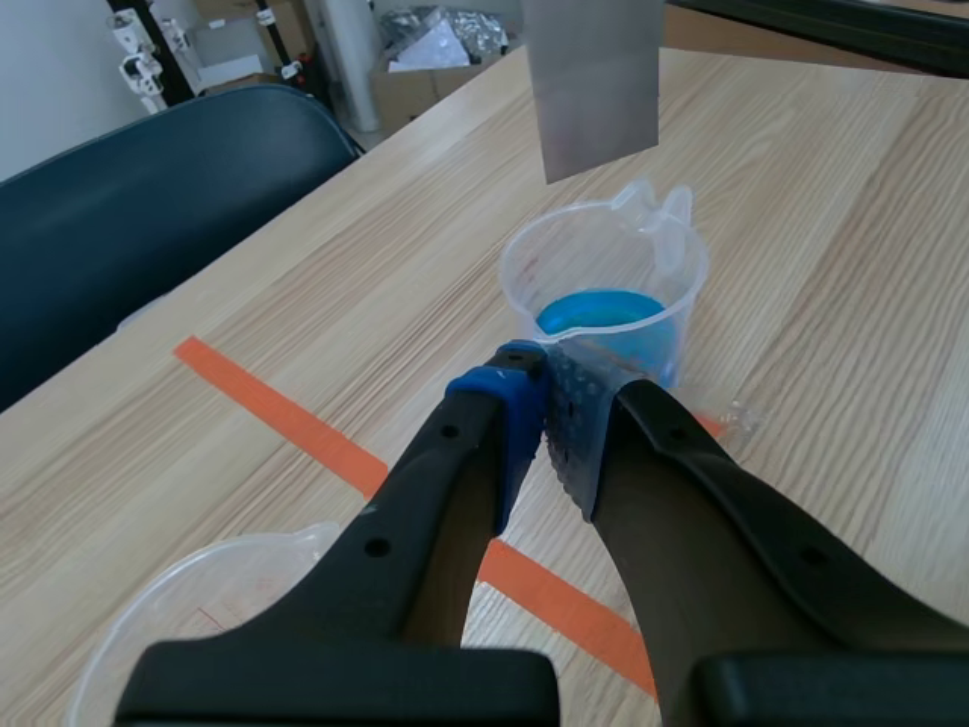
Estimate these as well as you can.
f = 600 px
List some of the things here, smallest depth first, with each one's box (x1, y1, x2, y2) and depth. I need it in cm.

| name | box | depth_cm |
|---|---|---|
| clear plastic bowl | [67, 523, 341, 727] | 20.5 |
| orange tape strip | [174, 338, 656, 697] | 24.9 |
| orange tape strip | [693, 413, 724, 439] | 30.3 |
| clear plastic measuring cup | [500, 179, 709, 386] | 32.3 |
| dark blue chair | [0, 85, 359, 410] | 51.2 |
| clear plastic bag | [380, 6, 509, 65] | 202.2 |
| cardboard box | [369, 61, 491, 135] | 206.4 |

